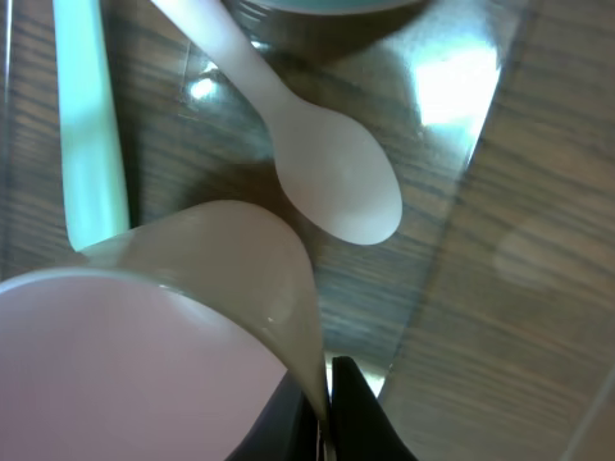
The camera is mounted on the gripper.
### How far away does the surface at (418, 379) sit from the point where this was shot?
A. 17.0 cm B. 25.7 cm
A. 17.0 cm

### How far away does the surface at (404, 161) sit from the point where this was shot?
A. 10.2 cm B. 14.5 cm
B. 14.5 cm

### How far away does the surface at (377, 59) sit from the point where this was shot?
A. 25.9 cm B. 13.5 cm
B. 13.5 cm

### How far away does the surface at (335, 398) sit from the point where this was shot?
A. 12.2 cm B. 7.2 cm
B. 7.2 cm

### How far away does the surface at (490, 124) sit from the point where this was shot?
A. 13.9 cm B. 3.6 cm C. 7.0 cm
A. 13.9 cm

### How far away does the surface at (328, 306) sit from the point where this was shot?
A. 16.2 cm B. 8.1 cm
A. 16.2 cm

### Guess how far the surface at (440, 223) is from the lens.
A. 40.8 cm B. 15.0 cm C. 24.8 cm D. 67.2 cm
B. 15.0 cm

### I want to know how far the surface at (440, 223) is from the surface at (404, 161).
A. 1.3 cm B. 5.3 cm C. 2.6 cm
C. 2.6 cm

